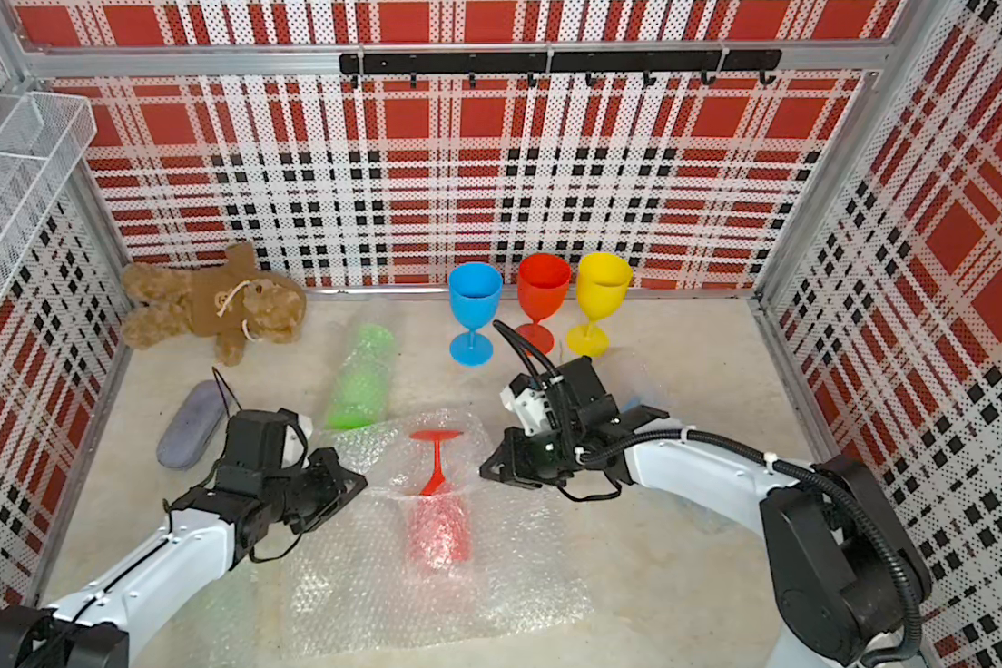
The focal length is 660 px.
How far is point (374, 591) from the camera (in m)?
0.85
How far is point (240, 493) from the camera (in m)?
0.69
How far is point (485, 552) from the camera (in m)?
0.90
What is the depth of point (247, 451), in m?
0.69
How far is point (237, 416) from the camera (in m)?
0.71
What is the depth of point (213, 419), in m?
1.03
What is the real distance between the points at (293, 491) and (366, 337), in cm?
37.0
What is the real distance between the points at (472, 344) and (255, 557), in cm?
54.8
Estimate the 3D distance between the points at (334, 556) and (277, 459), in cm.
21.1
